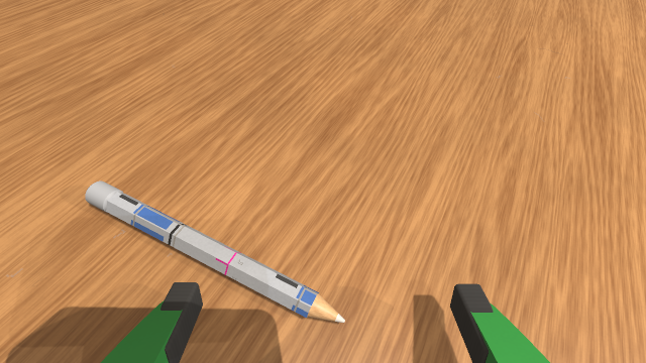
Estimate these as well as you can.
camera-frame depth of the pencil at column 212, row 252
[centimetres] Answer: 11.5
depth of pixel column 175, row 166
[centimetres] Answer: 14.6
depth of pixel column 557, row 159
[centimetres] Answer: 17.7
